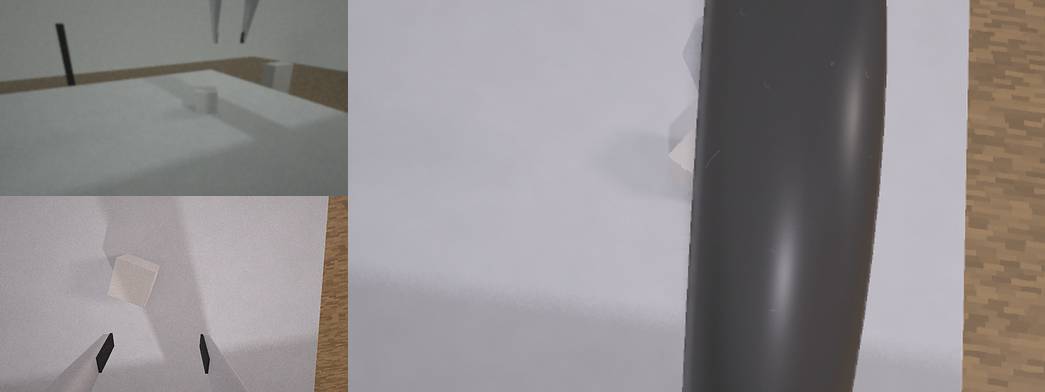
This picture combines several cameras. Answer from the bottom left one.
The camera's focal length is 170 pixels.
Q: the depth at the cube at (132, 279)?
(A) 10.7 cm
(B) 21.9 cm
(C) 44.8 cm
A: (B)
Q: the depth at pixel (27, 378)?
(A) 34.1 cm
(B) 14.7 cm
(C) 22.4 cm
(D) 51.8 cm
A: (A)
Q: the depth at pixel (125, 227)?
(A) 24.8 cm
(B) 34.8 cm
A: (A)
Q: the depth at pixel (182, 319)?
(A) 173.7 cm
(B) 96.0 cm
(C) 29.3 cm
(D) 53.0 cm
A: (C)
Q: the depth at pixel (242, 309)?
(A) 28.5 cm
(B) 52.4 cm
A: (A)
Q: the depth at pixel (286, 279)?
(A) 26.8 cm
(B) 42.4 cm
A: (A)
